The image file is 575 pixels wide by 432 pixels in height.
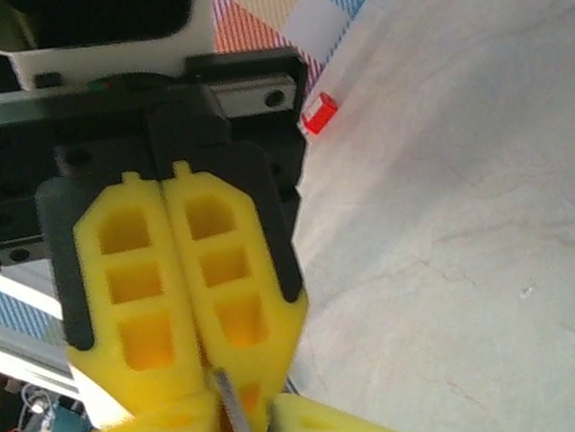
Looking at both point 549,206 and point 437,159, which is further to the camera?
point 437,159

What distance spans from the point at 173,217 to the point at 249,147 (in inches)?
1.01

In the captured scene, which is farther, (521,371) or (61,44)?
(521,371)

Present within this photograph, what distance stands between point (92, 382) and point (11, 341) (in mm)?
796

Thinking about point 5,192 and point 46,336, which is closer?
point 5,192

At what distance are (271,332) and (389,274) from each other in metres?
0.334

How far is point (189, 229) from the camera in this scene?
0.110 meters

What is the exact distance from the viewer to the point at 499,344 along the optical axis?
31.4cm

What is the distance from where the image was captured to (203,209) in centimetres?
11.5

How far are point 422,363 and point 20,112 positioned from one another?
0.308 metres

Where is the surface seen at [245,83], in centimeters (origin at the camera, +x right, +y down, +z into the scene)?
(-1.2, -3.7, 14.4)

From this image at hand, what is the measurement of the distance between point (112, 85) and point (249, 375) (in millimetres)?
79

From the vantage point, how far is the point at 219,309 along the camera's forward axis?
0.105 metres

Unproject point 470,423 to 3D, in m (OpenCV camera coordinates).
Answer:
(0.104, 0.118, 0.304)

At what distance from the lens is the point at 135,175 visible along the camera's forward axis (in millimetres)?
112

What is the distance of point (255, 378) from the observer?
0.101 m

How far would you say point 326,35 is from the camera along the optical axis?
831mm

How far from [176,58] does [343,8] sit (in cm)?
75.6

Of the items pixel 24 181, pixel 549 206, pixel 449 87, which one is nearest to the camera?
pixel 24 181

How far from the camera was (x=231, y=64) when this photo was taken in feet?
0.461

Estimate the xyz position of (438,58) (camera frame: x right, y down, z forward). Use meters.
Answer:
(0.148, -0.155, 0.529)

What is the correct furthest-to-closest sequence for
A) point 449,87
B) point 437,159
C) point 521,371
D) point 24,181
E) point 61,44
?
point 449,87, point 437,159, point 521,371, point 24,181, point 61,44

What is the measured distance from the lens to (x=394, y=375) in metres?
0.368
